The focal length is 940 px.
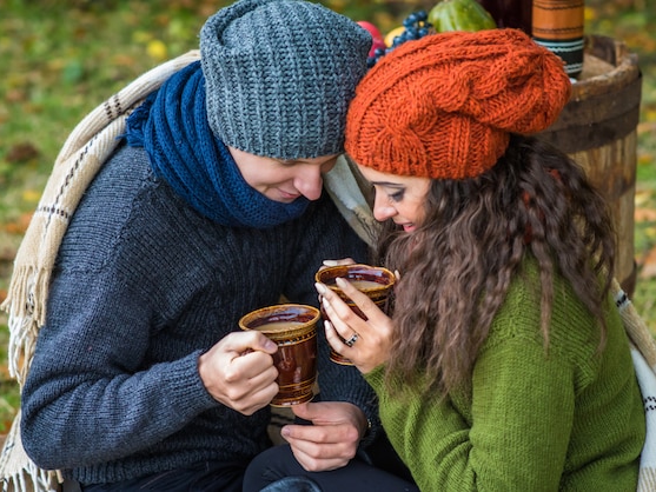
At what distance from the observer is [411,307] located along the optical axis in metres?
1.97

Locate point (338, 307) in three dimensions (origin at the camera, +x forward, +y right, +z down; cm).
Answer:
(195, 2, 13)

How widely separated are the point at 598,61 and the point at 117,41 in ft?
19.4

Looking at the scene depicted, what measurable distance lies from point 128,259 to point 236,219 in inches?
10.6

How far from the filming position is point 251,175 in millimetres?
2133

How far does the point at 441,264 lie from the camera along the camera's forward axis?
195 centimetres

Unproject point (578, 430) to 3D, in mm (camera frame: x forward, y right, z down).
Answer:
(2019, 539, 396)

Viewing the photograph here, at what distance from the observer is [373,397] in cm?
250

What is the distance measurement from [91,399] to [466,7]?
1.62 m

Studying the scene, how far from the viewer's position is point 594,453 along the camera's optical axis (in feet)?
6.68

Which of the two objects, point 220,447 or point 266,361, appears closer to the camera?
point 266,361

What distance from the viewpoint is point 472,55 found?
6.08 feet

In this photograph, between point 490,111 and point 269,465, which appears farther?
point 269,465

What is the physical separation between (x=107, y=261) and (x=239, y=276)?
38cm

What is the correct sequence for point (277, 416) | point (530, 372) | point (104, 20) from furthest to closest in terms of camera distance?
1. point (104, 20)
2. point (277, 416)
3. point (530, 372)

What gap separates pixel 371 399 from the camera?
249 cm

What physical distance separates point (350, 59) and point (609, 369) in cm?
87

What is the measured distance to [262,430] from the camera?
262 cm

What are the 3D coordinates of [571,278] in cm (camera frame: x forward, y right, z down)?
(191, 50, 7)

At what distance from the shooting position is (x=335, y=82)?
2020 mm

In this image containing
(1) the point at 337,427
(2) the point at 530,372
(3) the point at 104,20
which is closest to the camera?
(2) the point at 530,372

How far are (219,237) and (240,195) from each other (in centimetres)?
19

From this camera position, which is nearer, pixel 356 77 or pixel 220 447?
pixel 356 77
